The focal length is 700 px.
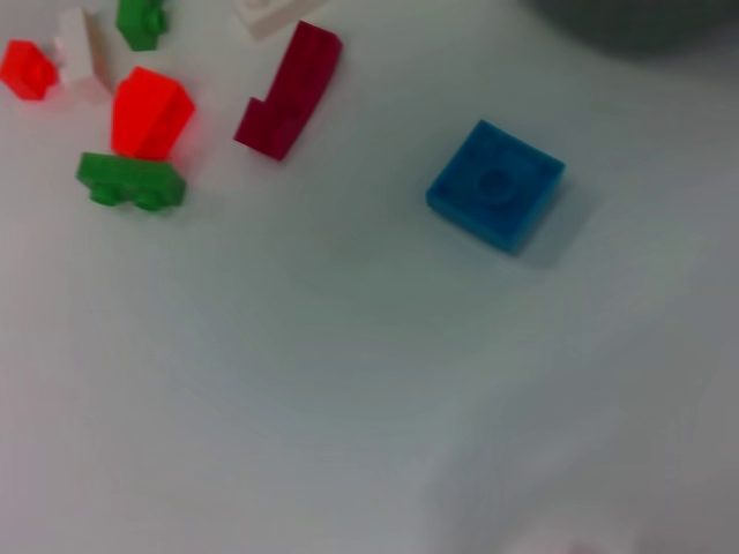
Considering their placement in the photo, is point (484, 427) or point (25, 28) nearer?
point (484, 427)

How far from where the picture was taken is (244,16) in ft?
0.856

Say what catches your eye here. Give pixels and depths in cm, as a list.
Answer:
- blue block (495,186): 22.0 cm

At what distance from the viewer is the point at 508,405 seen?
21.1 centimetres

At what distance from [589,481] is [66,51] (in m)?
0.235

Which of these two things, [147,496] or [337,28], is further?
[337,28]

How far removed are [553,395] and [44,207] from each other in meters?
0.187

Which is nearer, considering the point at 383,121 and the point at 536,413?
the point at 536,413

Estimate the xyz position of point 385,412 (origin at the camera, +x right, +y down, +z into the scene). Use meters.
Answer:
(0.003, 0.040, 0.214)

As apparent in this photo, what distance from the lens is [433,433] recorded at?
21.1cm

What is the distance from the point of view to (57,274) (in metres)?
0.243

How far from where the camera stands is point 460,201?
0.220 m

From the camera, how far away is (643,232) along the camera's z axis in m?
0.223

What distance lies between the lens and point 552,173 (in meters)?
0.218

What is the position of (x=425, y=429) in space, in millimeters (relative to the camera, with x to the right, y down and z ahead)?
(15, 45, 211)

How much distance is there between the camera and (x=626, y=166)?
9.08 inches

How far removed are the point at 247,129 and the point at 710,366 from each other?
16.6cm

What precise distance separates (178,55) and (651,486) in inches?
8.66
